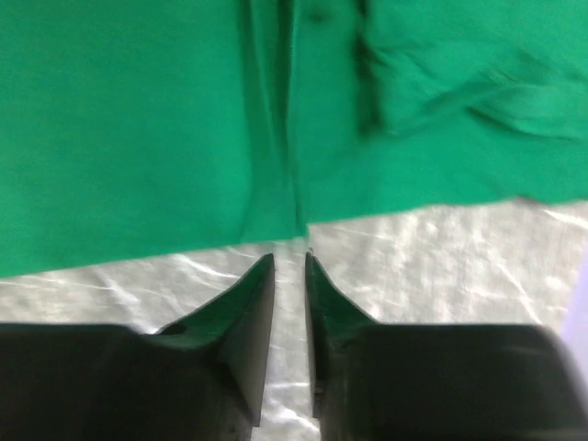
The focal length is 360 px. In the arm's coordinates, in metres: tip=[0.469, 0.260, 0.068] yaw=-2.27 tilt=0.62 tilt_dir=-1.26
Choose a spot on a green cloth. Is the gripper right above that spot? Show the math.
Green cloth: pixel (168, 126)
Going straight down, the gripper lands at: (260, 224)
Offset right in the image ≈ -0.039 m
Offset up in the image ≈ 0.052 m
Image right, in the arm's axes = (cos(yaw), sin(yaw)) = (cos(-2.27), sin(-2.27)) = (-0.644, -0.765)
Image up, in the arm's axes = (-sin(yaw), cos(yaw)) = (0.765, -0.644)
Move = offset right * image right + offset up * image up = -0.039 * (-0.644, -0.765) + 0.052 * (0.765, -0.644) = (0.065, -0.004) m
Goal = tip + move = (0.469, 0.260) + (0.065, -0.004) = (0.534, 0.256) m
Distance to move = sqrt(0.065^2 + (-0.004)^2) = 0.065 m
Lined up (within 0.02 m)? 0.065 >= 0.02, so no
